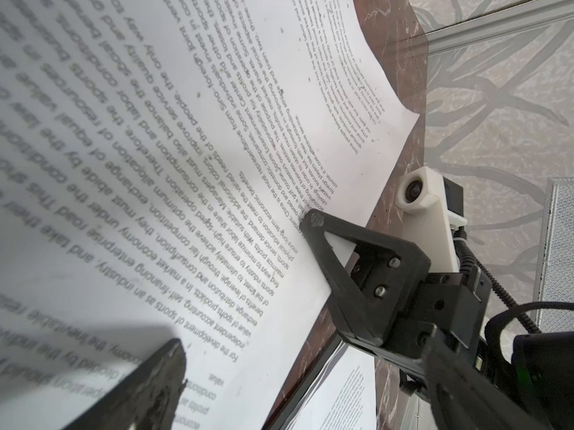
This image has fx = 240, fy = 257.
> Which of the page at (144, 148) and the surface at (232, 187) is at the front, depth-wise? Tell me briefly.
The page at (144, 148) is nearer.
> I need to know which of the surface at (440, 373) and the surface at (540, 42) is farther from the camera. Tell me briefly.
The surface at (540, 42), by depth.
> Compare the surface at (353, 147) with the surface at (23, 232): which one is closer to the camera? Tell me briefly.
The surface at (23, 232) is closer.
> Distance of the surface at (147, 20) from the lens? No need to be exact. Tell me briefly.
Around 8 centimeters.
